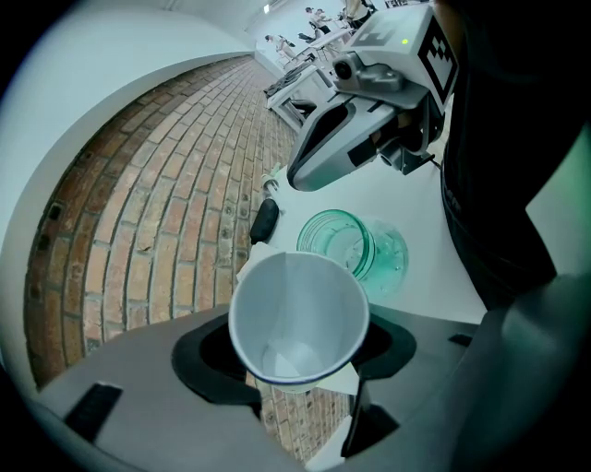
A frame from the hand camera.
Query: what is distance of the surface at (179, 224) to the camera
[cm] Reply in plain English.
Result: Relative to the camera, the surface at (179, 224) sits at a depth of 34.3 cm.
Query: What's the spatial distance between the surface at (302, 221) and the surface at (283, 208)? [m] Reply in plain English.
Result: The straight-line distance between the surface at (302, 221) and the surface at (283, 208) is 0.110 m.
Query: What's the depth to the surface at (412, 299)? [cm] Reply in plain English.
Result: From the viewpoint of this photo, the surface at (412, 299) is 22.1 cm away.
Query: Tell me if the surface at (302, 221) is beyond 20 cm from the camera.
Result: yes
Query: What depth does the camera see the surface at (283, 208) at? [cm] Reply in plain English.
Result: Measured from the camera, the surface at (283, 208) is 52.0 cm away.
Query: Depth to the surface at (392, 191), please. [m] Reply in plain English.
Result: The z-distance from the camera to the surface at (392, 191) is 0.298 m.
